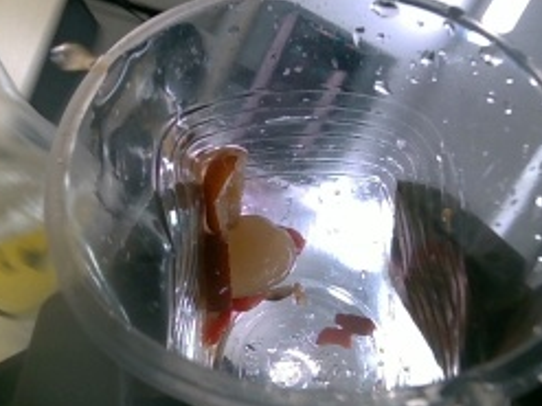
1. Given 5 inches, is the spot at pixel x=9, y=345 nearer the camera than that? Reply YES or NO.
NO.
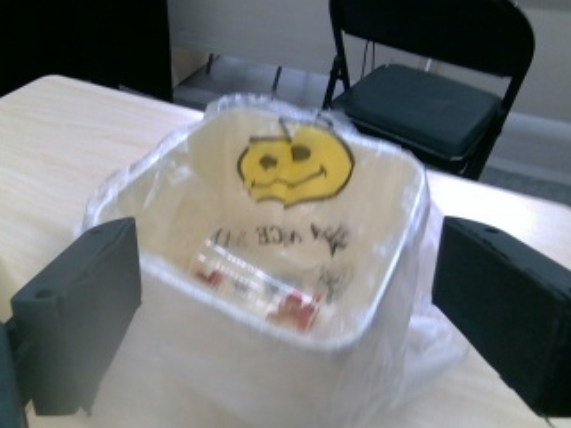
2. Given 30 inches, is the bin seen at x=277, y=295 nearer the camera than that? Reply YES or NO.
YES.
